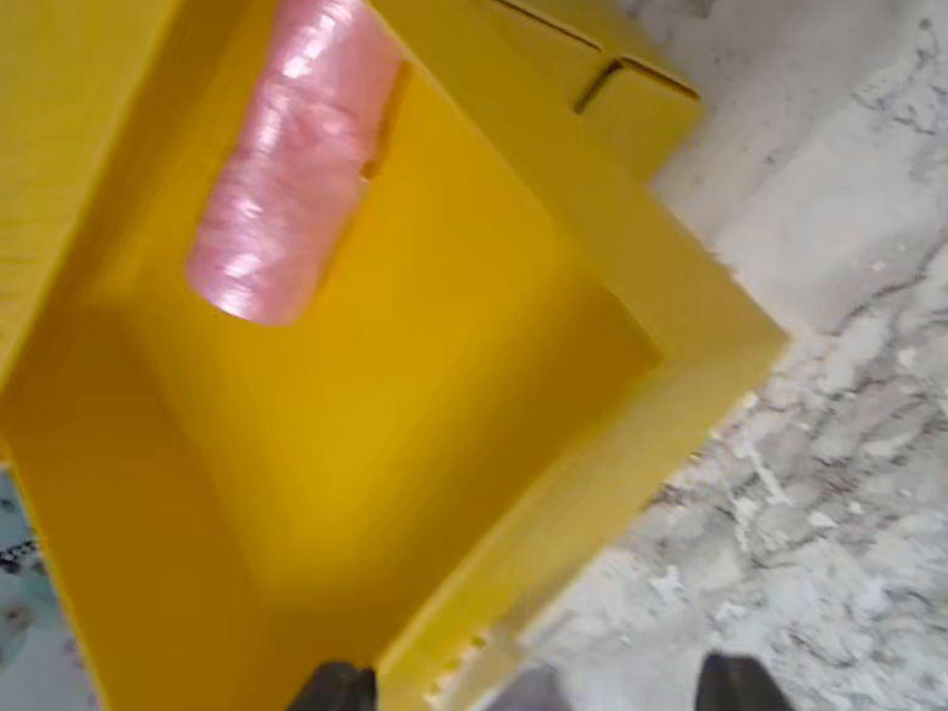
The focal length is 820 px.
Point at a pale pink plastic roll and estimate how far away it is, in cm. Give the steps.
Position in the image: (282, 202)
Opposite edges: (243, 122), (365, 166)
Size in the image = sqrt((365 - 243)^2 + (166 - 122)^2) = 130 px
Real size: about 3.4 cm
Distance = focal length * real size / size in the image = 820 * 3.4 / 130 = 21.4 cm
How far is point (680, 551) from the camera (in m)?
0.34
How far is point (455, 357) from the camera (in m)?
0.22
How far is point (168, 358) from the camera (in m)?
0.30
